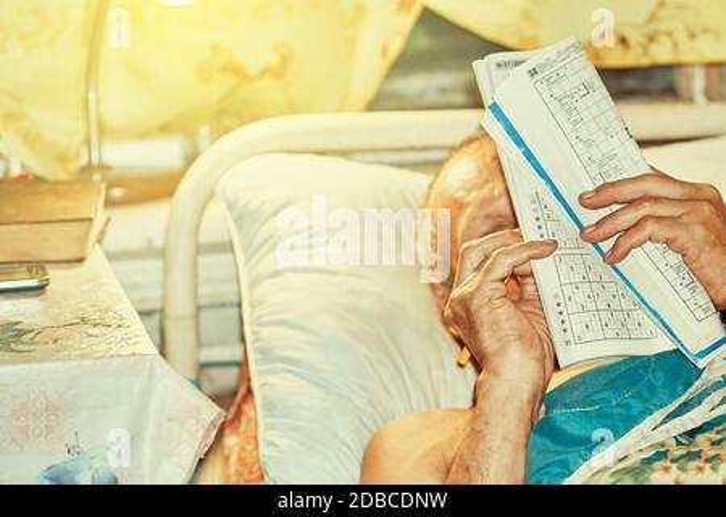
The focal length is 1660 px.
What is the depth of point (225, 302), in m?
2.618
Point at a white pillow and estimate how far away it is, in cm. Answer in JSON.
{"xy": [331, 320], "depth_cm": 229.4}
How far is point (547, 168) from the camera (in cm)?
207.9
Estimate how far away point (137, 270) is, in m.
2.561
